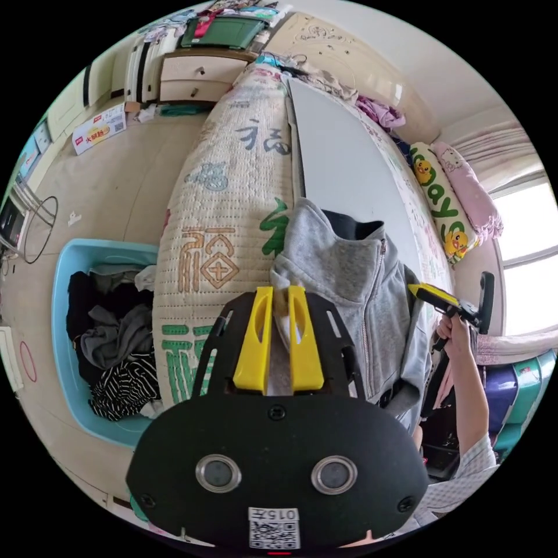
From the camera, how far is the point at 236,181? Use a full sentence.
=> The range from the camera to the point at 236,181 is 8.5 inches.
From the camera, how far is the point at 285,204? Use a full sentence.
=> The range from the camera to the point at 285,204 is 9.3 inches.
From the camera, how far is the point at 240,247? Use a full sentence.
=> The range from the camera to the point at 240,247 is 7.8 inches.
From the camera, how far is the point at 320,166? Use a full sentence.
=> The range from the camera to the point at 320,166 is 10.6 inches.
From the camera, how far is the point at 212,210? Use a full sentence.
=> The range from the camera to the point at 212,210 is 7.7 inches.
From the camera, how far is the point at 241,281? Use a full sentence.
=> The range from the camera to the point at 241,281 is 7.5 inches.
